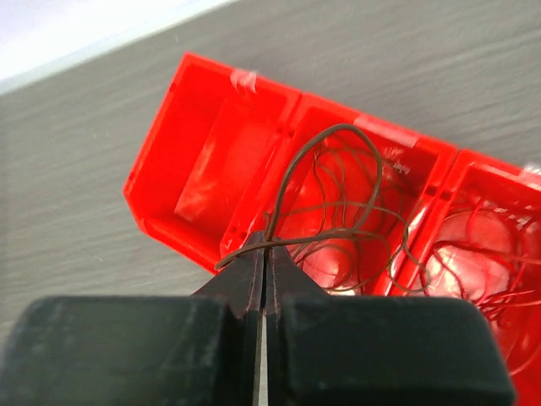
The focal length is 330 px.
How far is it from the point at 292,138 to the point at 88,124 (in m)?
0.306

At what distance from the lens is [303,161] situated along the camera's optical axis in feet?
1.026

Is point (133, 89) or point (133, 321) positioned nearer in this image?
point (133, 321)

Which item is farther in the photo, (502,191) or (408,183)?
(408,183)

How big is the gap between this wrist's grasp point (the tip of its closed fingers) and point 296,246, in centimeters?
17.7

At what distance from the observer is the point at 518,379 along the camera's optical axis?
240 mm

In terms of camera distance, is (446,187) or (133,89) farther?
(133,89)

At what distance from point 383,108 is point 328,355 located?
323mm

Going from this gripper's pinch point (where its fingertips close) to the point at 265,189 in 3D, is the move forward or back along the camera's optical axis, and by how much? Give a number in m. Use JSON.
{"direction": "forward", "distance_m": 0.110}

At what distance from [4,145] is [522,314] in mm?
637

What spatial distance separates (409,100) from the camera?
312mm

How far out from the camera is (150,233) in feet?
1.090

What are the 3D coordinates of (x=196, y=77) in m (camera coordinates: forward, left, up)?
(0.303, 0.069, 0.115)

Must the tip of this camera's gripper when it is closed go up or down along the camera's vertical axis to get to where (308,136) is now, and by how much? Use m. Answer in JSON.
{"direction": "up", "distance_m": 0.072}

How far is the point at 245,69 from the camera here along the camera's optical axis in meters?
0.367

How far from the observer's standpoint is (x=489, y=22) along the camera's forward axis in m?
0.300

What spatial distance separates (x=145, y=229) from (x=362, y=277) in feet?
0.706

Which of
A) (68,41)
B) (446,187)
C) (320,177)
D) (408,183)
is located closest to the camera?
(446,187)

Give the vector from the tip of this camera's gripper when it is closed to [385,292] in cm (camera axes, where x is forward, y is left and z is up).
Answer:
(7.8, -8.1, -4.4)

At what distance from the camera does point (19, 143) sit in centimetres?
45.8

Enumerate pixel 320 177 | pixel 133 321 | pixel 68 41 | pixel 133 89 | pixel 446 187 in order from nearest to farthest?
pixel 133 321 → pixel 446 187 → pixel 320 177 → pixel 133 89 → pixel 68 41

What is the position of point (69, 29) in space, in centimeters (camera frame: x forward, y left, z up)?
(42.3, 26.1, 22.4)

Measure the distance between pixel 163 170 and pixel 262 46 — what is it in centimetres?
17.6

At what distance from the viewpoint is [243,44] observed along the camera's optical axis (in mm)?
372

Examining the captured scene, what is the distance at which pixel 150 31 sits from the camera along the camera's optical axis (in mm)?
413

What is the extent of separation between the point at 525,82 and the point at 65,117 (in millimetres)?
520

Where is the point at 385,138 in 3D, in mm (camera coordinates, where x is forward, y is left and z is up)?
(236, -82, 46)
